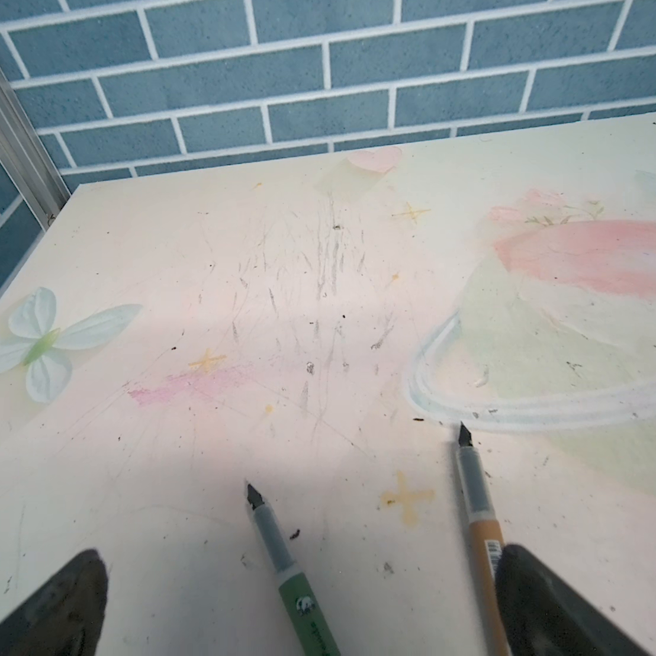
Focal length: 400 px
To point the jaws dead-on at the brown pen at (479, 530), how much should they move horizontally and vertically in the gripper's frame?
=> 8 centimetres right and 5 centimetres down.
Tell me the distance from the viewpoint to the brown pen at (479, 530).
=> Approximately 16 centimetres.
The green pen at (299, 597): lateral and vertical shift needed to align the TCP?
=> 0 centimetres right and 7 centimetres down.
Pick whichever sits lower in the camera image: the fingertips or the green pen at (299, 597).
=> The green pen at (299, 597).
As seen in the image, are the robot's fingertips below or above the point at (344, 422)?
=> Below.
